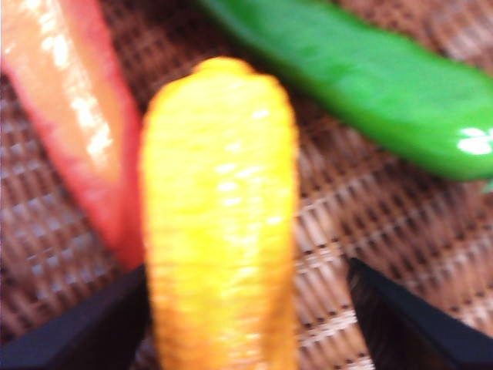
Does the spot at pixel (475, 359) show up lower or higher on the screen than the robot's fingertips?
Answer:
In the frame, the spot at pixel (475, 359) appears lower than the robot's fingertips.
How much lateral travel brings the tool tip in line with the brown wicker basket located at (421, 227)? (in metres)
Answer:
Maybe 0.063 metres to the right.
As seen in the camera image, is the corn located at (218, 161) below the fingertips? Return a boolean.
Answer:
False.
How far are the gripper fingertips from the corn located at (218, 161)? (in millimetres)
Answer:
47 millimetres.
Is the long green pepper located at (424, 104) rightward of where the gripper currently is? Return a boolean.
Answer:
true
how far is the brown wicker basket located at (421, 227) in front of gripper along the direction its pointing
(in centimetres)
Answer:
About 1.4 centimetres, forward only.
